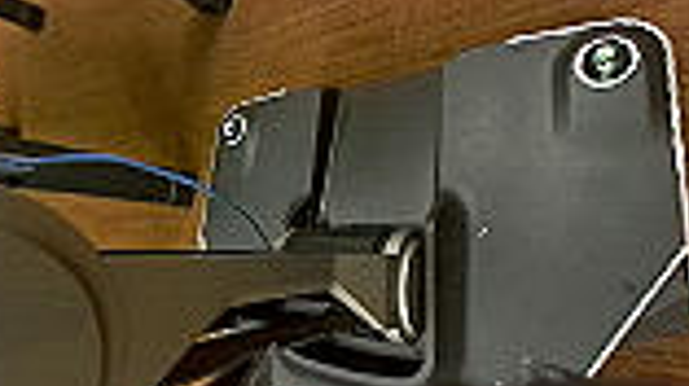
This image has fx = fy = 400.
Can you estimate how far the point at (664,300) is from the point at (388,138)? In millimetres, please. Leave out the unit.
366
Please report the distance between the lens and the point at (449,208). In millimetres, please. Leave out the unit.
471
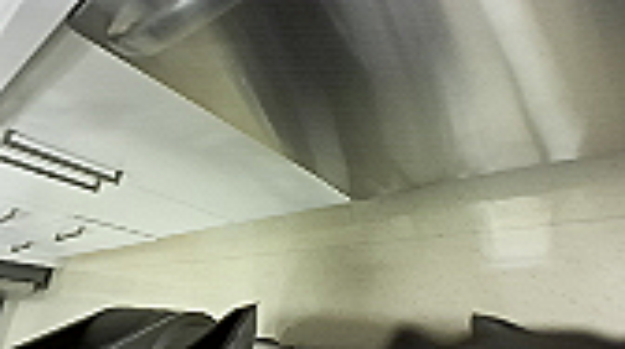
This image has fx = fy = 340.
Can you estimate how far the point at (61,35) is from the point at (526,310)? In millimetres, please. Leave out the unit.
948
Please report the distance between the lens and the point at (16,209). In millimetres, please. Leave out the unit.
1207
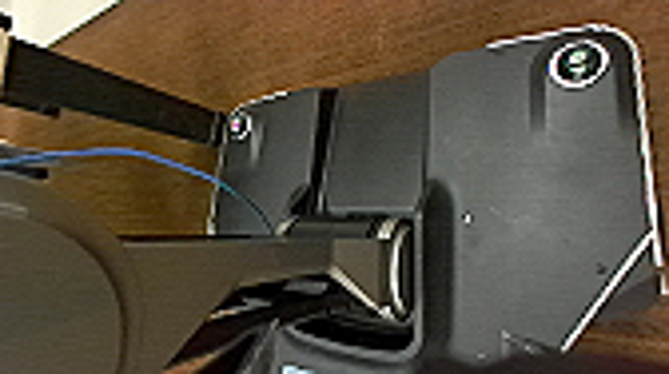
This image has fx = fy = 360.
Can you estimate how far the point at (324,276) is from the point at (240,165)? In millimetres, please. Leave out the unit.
396
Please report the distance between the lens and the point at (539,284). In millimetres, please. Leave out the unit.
400
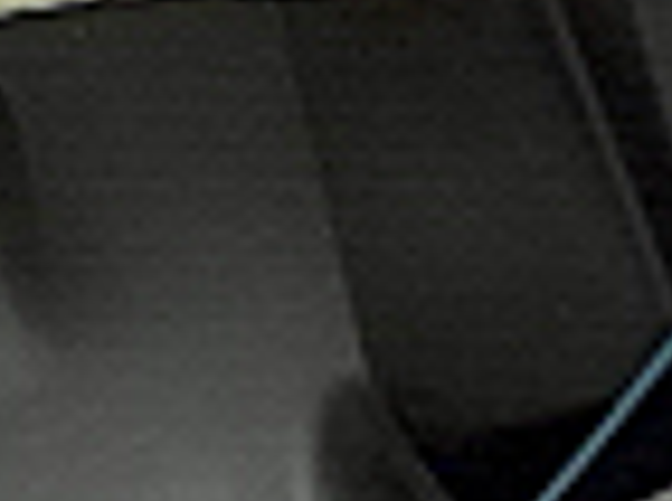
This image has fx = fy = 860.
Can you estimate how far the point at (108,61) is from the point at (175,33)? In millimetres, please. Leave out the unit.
32
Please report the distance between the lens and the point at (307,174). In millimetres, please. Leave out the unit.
372
